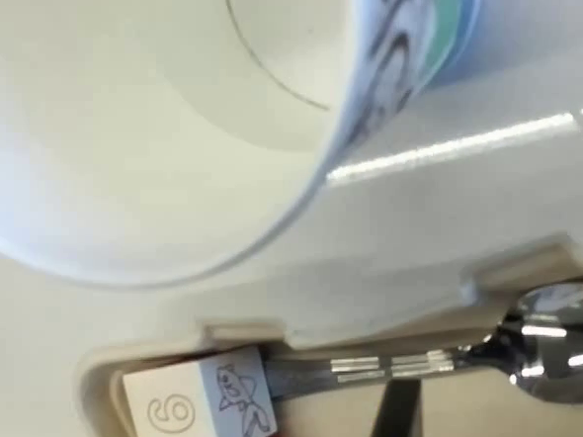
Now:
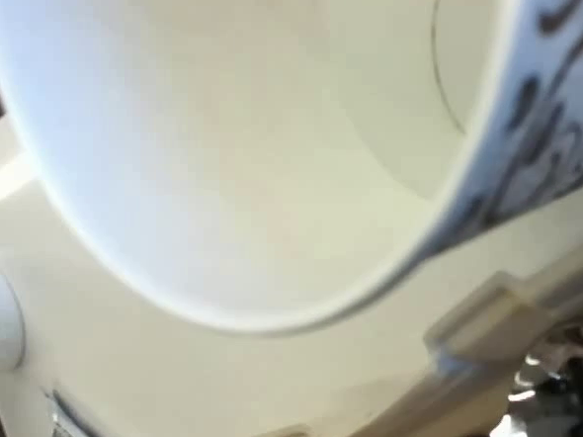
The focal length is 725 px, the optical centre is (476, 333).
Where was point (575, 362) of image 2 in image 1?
moved
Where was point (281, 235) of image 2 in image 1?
[111, 182]
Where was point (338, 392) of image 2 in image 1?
[131, 303]
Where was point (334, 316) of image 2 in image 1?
[204, 271]
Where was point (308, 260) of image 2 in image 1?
[146, 208]
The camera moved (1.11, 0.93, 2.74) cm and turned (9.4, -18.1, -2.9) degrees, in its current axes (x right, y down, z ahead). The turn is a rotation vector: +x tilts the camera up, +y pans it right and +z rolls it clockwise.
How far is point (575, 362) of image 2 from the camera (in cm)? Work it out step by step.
In image 1: it moved, so can't triangulate
Depth by eye ≈ 16.6 cm
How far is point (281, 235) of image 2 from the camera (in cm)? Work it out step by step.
In image 1: (111, 182)
Lens distortion: small
Corrected for the turn = (111, 182) rotated by (-9.4, 18.1, 2.9) degrees = (375, 302)
Disparity in x = 375 - 281 = 94 px
Pixels from centre = 375 - 476 = -101 px
Depth = (focal length · move right - pixels from centre · move ahead) / disparity = (725 · 1.11 - (-101) · 2.74) / 94 = (804.75 - (-276.74)) / 94 = 1081.49 / 94 = 11.5 cm
